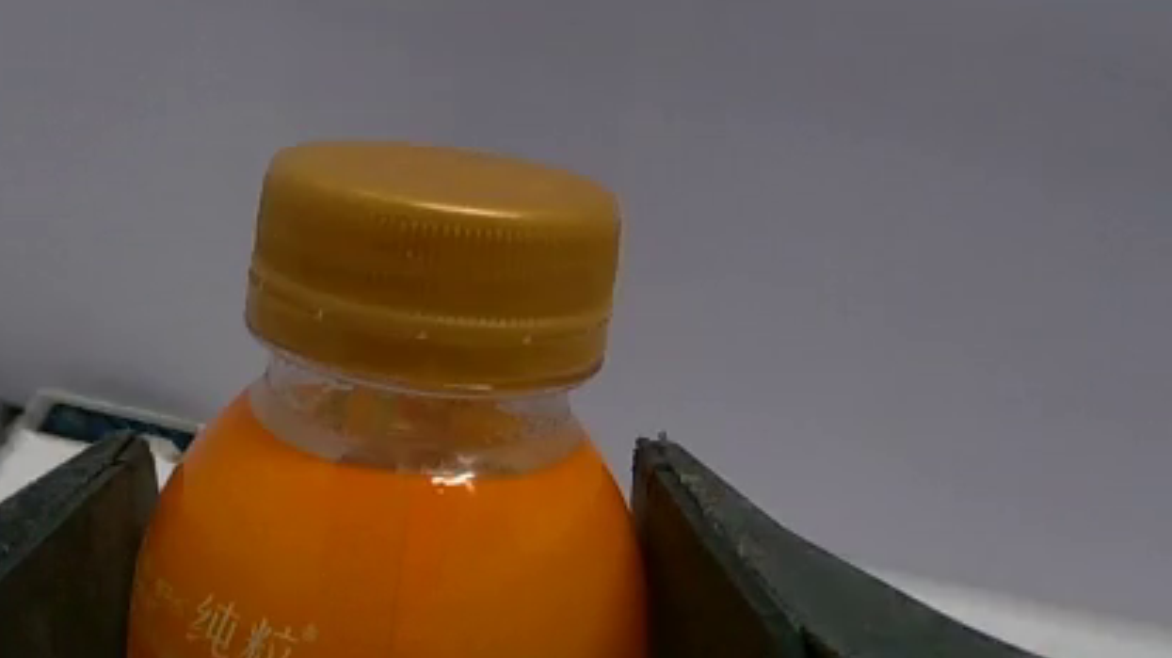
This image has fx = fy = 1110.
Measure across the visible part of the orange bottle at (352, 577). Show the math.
Physical size ≈ 5.5 cm
Opposite edges: (139, 569), (638, 590)
Size in the image = √((638 - 139)² + (590 - 569)²) = 499 px
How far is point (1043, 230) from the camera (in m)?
0.554
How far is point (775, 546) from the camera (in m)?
0.103
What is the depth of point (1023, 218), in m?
0.550
